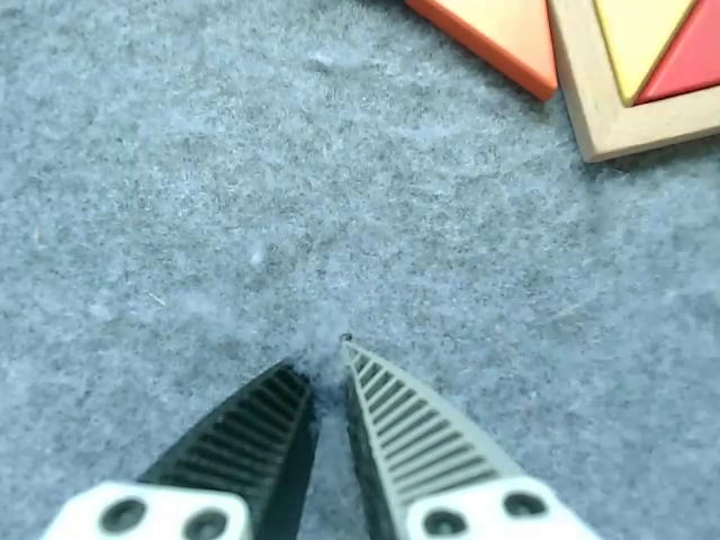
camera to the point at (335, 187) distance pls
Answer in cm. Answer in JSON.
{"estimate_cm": 13.6}

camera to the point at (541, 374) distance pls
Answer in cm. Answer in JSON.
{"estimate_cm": 12.7}

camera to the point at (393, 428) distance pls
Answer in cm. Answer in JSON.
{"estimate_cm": 9.3}

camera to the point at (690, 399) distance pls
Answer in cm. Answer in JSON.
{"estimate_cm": 12.3}

